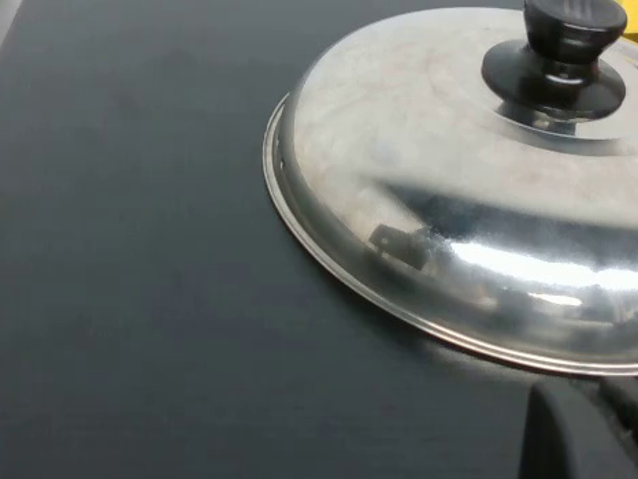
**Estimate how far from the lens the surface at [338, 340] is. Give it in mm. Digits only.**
264

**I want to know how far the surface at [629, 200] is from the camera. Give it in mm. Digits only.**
278

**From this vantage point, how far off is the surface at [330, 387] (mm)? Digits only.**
248

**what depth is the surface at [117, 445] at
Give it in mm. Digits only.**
222

